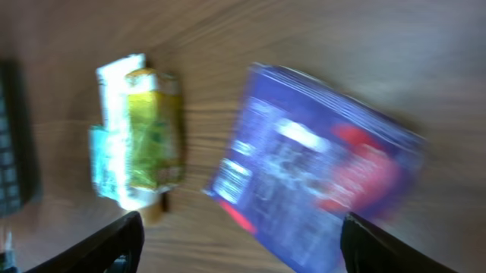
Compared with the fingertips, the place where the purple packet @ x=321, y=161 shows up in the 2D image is higher.
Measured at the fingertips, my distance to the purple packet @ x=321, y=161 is 83 millimeters.
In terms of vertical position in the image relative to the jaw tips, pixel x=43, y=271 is further down.
